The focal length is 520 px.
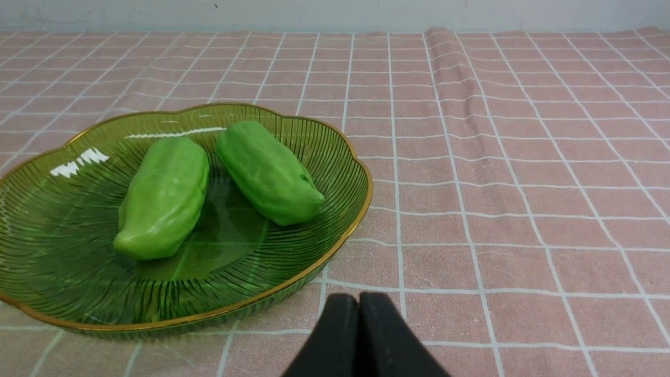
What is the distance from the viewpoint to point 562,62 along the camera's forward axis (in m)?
0.616

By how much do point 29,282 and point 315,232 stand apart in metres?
0.173

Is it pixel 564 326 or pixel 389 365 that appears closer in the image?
pixel 389 365

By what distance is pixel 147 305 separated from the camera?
1.012 ft

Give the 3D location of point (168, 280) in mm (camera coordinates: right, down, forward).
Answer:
(-104, 57, 328)

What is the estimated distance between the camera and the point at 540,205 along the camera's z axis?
387 millimetres

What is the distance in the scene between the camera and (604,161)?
0.435 meters

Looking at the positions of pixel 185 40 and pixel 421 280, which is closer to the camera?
pixel 421 280

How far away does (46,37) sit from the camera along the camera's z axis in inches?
28.84

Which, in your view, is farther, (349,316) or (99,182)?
(99,182)

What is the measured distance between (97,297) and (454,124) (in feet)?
1.107

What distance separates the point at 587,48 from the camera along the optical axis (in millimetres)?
650

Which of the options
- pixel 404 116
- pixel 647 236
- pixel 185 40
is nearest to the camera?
pixel 647 236

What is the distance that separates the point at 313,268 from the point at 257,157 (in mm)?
109

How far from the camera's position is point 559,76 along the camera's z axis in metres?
0.584

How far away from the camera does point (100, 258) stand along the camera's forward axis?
34.7 cm

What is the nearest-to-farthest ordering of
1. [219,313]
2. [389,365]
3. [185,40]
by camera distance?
1. [389,365]
2. [219,313]
3. [185,40]

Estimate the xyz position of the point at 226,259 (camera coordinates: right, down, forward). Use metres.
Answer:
(-0.071, 0.047, 0.343)

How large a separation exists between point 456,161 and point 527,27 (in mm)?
372

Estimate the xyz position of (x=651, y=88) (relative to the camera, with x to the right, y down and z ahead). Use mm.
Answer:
(333, -106, 552)

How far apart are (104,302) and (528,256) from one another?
0.867 ft

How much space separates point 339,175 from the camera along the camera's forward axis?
0.371 m

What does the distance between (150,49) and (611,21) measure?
61.0cm
